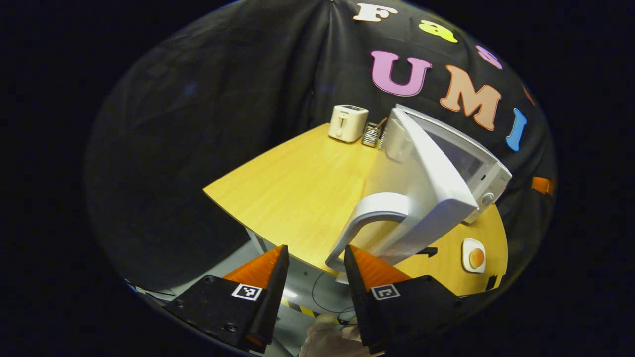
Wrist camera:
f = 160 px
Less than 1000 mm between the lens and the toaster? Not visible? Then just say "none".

Yes.

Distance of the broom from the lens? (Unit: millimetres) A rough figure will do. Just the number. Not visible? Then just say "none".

none

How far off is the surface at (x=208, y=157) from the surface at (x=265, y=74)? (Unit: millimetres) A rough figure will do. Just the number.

443

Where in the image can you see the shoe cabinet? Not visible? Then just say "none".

none

